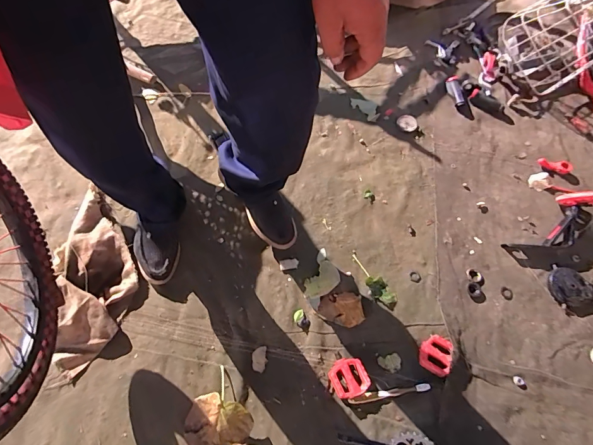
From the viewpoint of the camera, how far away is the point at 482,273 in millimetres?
942

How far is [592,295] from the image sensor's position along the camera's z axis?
917 mm

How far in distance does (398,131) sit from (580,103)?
0.565m

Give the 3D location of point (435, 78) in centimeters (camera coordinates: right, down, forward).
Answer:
(43.5, -45.6, 121.4)

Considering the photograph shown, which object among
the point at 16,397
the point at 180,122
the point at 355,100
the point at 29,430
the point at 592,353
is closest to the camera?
the point at 16,397

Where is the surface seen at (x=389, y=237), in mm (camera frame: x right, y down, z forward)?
(235, 38, 977)

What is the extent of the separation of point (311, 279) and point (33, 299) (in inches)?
23.12

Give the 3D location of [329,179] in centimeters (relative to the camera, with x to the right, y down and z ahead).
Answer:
(8.8, -11.9, 102.6)

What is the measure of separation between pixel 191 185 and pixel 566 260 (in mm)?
952

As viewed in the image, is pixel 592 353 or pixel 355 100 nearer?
pixel 592 353

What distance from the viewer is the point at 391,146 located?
3.590ft

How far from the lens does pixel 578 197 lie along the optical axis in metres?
0.984

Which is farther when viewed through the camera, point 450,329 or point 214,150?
point 214,150

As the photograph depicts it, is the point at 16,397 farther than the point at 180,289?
No

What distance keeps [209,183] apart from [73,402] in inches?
23.49

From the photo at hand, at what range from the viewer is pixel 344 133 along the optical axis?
110.4 centimetres

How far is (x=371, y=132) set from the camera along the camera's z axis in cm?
111.7

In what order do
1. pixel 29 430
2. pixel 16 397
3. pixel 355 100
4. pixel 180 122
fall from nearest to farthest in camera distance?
pixel 16 397, pixel 29 430, pixel 180 122, pixel 355 100

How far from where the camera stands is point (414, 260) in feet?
3.130

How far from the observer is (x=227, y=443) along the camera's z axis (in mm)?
745

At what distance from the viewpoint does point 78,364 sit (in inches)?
30.08

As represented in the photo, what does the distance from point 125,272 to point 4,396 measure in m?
0.374

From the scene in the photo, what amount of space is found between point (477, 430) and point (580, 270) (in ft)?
1.501
